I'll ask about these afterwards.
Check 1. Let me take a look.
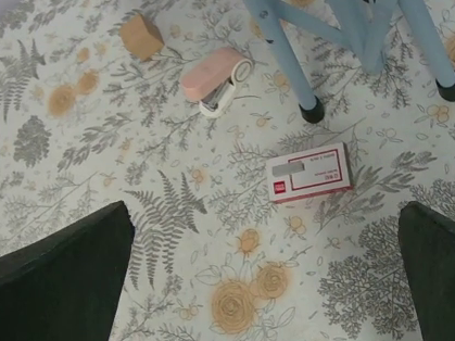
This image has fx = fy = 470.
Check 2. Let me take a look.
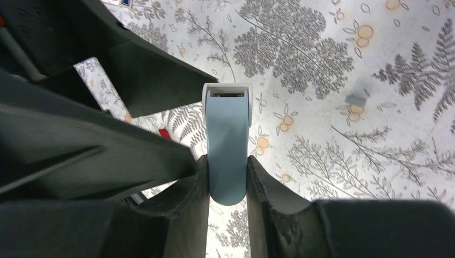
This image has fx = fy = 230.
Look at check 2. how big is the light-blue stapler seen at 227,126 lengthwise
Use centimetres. 7cm
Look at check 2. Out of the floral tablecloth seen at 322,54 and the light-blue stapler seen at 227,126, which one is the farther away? The floral tablecloth
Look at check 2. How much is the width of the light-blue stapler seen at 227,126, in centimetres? 2cm
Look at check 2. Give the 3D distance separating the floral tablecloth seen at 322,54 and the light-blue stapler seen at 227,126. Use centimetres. 13cm
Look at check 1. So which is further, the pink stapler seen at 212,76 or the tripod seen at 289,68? The pink stapler
